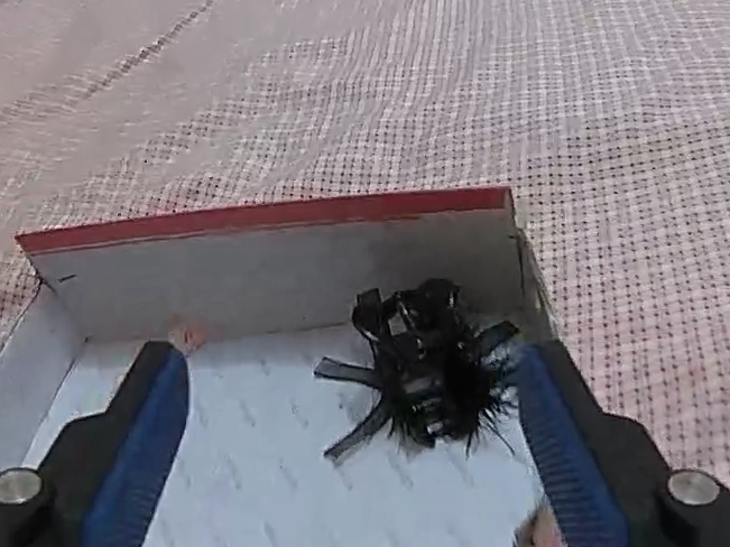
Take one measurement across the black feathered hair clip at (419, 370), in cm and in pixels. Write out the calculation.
True size ≈ 7.1 cm
Edges: (408, 290), (430, 448)
Size in pixels = √((430 − 408)² + (448 − 290)²) = 160 px
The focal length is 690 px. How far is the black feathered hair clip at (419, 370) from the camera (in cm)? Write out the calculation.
Depth = focal length × true size / size in pixels = 690 × 7.1 / 160 = 30.6 cm
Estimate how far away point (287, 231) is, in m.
0.323
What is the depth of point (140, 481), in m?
0.087
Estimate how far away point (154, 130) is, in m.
0.575
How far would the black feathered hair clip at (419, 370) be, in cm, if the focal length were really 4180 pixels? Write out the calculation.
Depth = focal length × true size / size in pixels = 4180 × 7.1 / 160 = 185.5 cm
